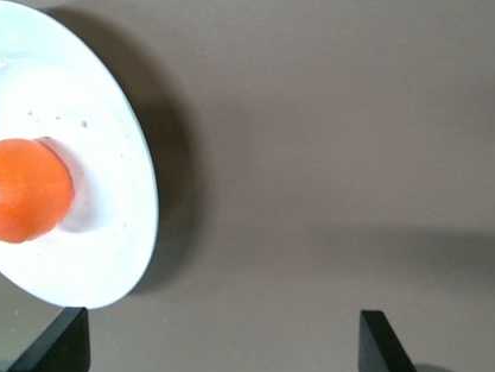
the on-screen vertical direction for getting the orange @ column 17, row 189 to the plate @ column 6, row 67 is up
to line up with the gripper, the orange @ column 17, row 189 should go in the frame to the right.
Best lateral move for the gripper to line up with the plate @ column 6, row 67: left.
